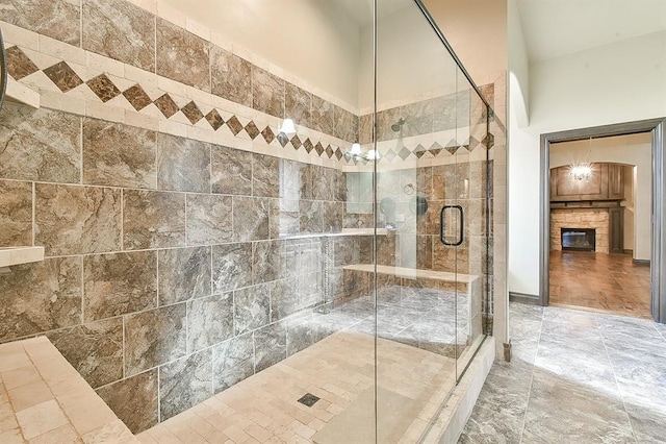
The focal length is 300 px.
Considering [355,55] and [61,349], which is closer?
[61,349]

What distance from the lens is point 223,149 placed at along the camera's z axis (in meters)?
1.92

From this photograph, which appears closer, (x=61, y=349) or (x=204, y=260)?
(x=61, y=349)

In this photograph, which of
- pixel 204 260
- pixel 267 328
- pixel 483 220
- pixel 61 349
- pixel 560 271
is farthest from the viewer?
pixel 560 271

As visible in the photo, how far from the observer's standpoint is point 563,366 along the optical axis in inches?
92.3

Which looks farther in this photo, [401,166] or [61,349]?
[401,166]

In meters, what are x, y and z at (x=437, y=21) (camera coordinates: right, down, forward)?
(1.02, -1.95, 2.92)

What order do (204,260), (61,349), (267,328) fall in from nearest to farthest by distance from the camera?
(61,349)
(204,260)
(267,328)

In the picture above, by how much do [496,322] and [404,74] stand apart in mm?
2141

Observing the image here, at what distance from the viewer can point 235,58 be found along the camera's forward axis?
199cm

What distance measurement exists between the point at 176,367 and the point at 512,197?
172 inches

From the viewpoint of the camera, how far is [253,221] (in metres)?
2.12

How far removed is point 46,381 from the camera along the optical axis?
2.68 feet

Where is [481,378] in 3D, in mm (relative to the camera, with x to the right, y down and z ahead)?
(1010, 1067, 2049)

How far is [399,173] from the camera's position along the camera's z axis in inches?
95.3

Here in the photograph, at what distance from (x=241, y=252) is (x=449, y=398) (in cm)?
152

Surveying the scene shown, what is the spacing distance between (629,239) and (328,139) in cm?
923

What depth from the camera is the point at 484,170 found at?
101 inches

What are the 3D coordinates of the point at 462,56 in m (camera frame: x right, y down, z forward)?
(1.16, -1.47, 2.68)

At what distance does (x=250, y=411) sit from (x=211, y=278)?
0.77 meters

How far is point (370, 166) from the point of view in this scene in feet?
8.68

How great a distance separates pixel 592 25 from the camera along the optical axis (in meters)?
3.21

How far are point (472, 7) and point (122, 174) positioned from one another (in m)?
3.03
